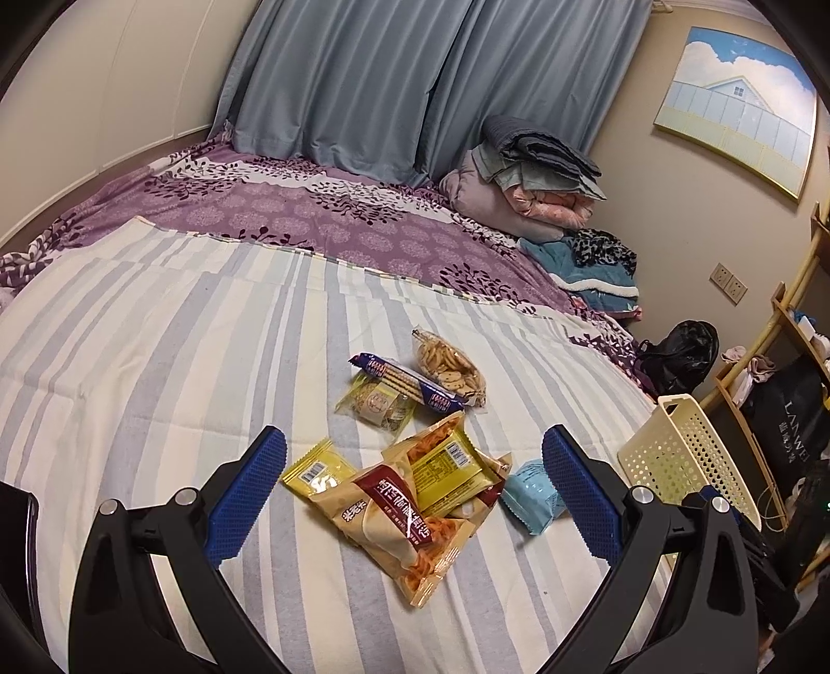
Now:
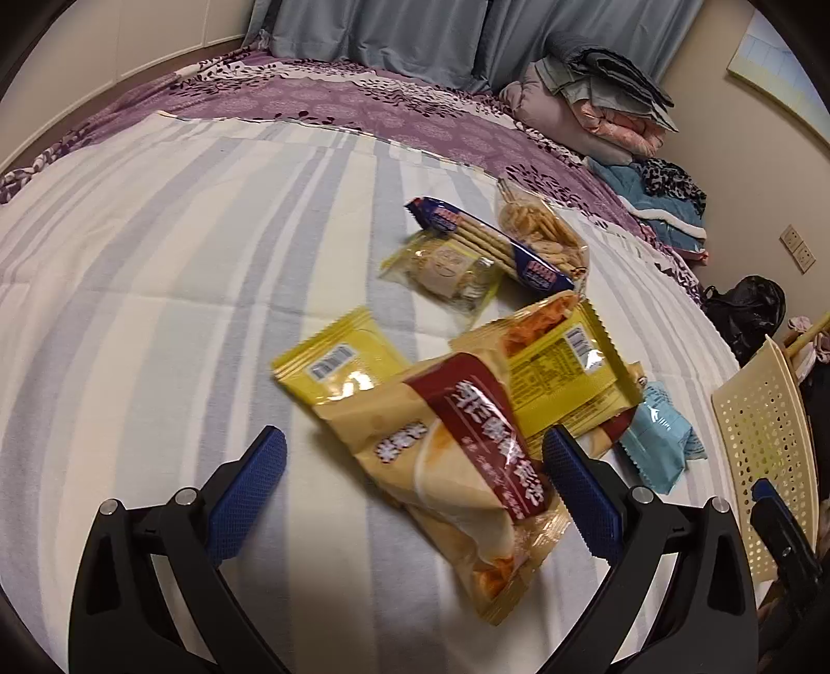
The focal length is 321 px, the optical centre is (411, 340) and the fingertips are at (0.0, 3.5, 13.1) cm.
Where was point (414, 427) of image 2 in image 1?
[360, 503]
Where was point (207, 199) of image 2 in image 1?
[208, 347]
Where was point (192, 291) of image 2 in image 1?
[218, 425]
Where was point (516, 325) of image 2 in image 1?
[420, 441]
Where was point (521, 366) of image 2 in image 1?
[420, 467]
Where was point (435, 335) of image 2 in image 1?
[372, 449]
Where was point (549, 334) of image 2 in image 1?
[437, 447]
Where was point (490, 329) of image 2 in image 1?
[405, 444]
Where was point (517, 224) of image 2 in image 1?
[428, 361]
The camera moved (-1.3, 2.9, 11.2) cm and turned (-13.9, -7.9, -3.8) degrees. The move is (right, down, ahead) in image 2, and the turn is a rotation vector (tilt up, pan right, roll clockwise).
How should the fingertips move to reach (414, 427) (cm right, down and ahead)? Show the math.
Same point in image 1: (360, 503)
Lens distortion: too large to triangulate
Depth by eye: about 10.4 cm
Right of the camera = (x - centre x) * depth / focal length = (414 - 411) * 10.4 / 321 = 0.1 cm
Down from the camera = (y - centre y) * depth / focal length = (427 - 340) * 10.4 / 321 = 2.8 cm
From the fingertips = (right, down, depth) - fingertips = (0.1, 2.8, 10.4) - (0.0, 3.5, 13.1) = (0.1, -0.7, -2.7) cm
Would closing now pinch that exact spot? maybe
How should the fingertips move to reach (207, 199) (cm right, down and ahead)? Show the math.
Same point in image 1: (208, 347)
Lens distortion: too large to triangulate
Depth by eye: about 18.9 cm
Right of the camera: about -15.5 cm
Down from the camera: about -10.7 cm
From the fingertips = (right, down, depth) - fingertips = (-15.5, -10.7, 18.9) - (0.0, 3.5, 13.1) = (-15.5, -14.2, 5.8) cm
Would closing now pinch that exact spot? no
